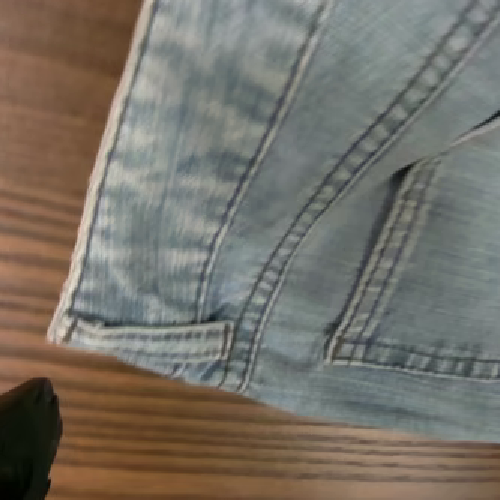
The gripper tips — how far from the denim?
3.8in
